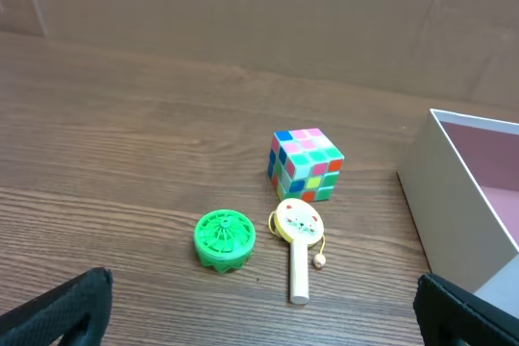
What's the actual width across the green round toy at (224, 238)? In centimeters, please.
5.0 centimeters.

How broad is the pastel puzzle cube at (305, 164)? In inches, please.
3.0 inches.

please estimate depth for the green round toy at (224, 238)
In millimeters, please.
261 millimeters.

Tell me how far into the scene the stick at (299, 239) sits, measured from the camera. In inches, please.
10.9 inches.

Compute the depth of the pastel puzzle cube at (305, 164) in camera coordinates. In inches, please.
11.6 inches.

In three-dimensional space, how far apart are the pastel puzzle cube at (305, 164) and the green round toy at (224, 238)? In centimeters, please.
10.1 centimeters.

